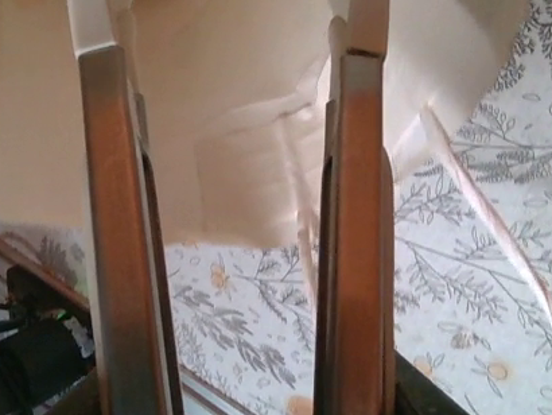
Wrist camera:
1. How much farther away does the spot at (x=512, y=205) sit than the spot at (x=338, y=170), in mm?
157
2. How far into the scene is the spot at (x=275, y=345), counting from the camera, in mm?
338
3. what depth is the spot at (x=272, y=338) at
[mm]
338
4. How far do you reckon the spot at (x=275, y=345) is from the spot at (x=338, y=170), in mm?
276
5. Which has more distance from the camera: the spot at (x=533, y=177) or the spot at (x=341, y=104)?
spot at (x=533, y=177)
6. If I'm looking through this camera, how far away is the spot at (x=333, y=307), in mm?
74
7. what's the real distance the spot at (x=512, y=205) to the spot at (x=341, y=104)
[mm]
182
